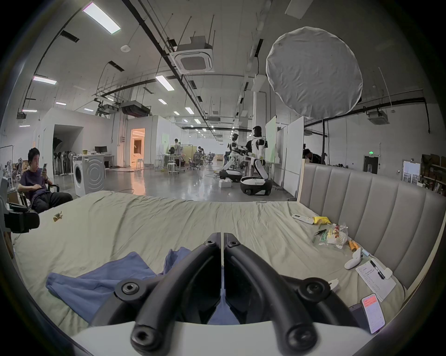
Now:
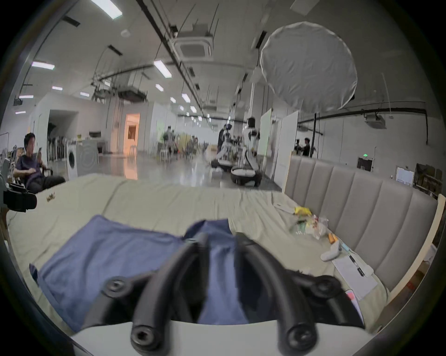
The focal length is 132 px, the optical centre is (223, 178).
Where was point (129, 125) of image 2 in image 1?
[135, 139]
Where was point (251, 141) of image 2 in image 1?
[259, 150]
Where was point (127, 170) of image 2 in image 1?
[134, 183]
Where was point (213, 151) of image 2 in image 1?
[219, 161]
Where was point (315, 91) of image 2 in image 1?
[323, 96]
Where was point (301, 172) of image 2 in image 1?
[317, 180]
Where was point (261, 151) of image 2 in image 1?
[268, 159]
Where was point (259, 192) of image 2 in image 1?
[275, 204]
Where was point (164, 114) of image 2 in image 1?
[169, 127]
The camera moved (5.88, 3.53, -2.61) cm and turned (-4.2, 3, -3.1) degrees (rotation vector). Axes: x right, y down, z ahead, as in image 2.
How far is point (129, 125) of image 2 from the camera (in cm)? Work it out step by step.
In image 1: (135, 139)
Lens distortion: too large to triangulate
Depth ≈ 573.0 cm
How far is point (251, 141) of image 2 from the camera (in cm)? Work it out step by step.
In image 1: (259, 150)
Lens distortion: small
Corrected for the turn = (259, 150) rotated by (4.2, -3, 3.1) degrees = (254, 142)
Parallax in x = 254 - 251 = 3 px, too small to triangulate
Depth ≈ 277.7 cm
